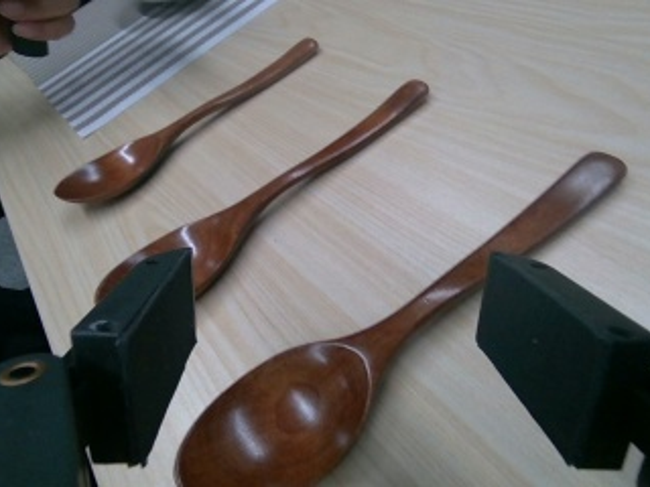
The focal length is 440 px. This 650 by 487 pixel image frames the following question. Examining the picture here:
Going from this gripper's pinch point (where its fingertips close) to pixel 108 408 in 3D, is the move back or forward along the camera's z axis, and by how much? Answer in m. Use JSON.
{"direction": "back", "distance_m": 0.047}

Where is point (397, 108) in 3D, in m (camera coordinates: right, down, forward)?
(0.035, -0.066, 0.220)

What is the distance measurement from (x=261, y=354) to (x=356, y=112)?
138mm

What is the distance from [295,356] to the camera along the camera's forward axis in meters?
0.149

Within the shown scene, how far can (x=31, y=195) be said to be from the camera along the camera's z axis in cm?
28.4

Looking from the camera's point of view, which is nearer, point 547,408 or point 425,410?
point 547,408

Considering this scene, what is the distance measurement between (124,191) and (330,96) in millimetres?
133

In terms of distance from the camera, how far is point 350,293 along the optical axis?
0.558 feet

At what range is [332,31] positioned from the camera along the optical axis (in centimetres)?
29.7

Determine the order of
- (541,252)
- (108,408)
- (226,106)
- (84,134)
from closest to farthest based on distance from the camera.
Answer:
1. (108,408)
2. (541,252)
3. (226,106)
4. (84,134)

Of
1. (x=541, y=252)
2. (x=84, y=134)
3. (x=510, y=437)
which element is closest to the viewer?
(x=510, y=437)

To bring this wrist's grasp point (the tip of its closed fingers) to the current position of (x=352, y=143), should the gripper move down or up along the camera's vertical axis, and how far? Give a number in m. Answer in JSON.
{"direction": "up", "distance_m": 0.055}

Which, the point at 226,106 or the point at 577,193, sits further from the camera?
the point at 226,106

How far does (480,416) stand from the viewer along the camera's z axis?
13.3 cm

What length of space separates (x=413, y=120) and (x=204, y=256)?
0.395 feet

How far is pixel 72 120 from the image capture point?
1.096 feet

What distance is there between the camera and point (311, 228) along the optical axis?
19.6cm

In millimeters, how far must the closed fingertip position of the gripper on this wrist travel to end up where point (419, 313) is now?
49

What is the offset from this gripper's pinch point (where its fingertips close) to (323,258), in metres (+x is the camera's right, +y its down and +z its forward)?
(-0.001, 0.000, 0.071)

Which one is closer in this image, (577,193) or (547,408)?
(547,408)

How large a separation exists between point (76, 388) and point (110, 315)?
12mm

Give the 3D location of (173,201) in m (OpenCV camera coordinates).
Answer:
(-0.082, -0.023, 0.235)

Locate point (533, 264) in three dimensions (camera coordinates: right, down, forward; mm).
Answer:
(42, 4, 92)

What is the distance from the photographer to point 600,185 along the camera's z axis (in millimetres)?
162

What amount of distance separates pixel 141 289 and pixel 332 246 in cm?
11.5

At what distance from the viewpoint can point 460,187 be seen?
7.34 inches
